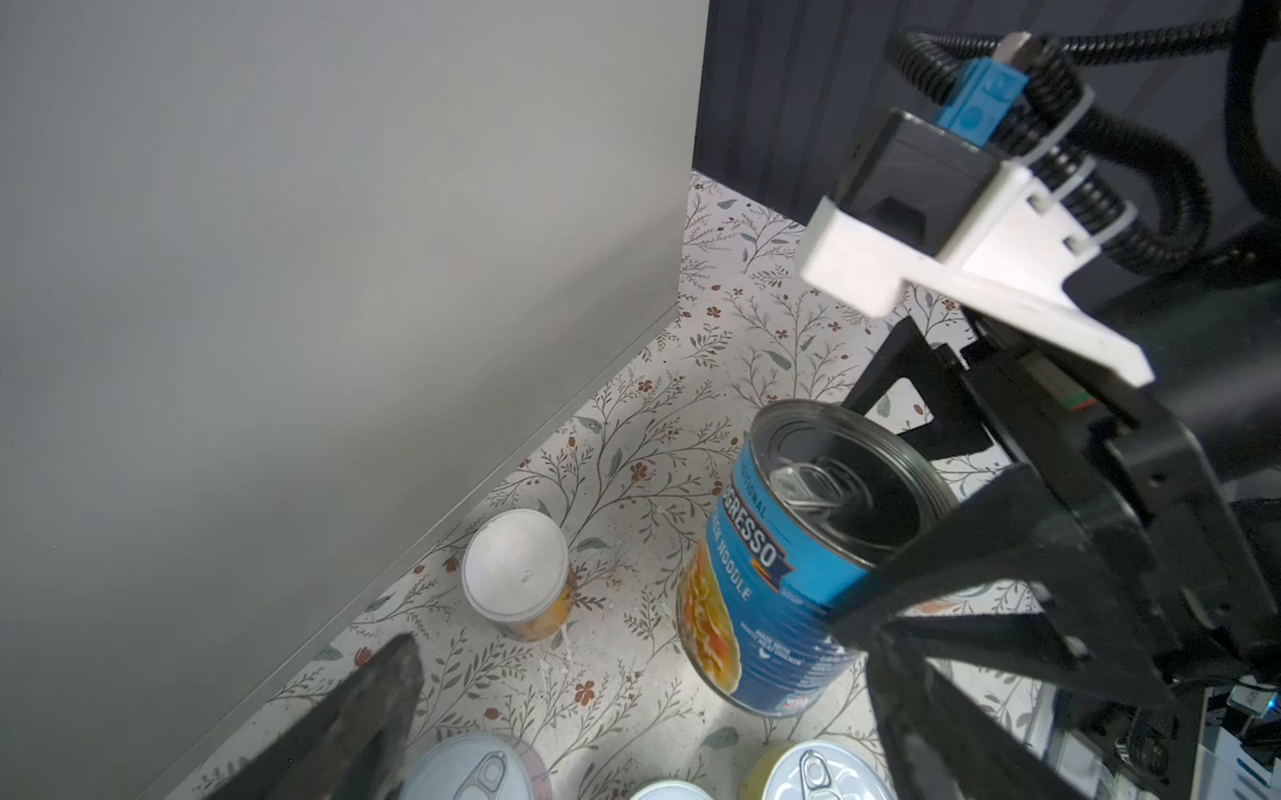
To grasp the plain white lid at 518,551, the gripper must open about 0.066 m.
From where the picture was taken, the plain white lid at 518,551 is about 0.288 m away.
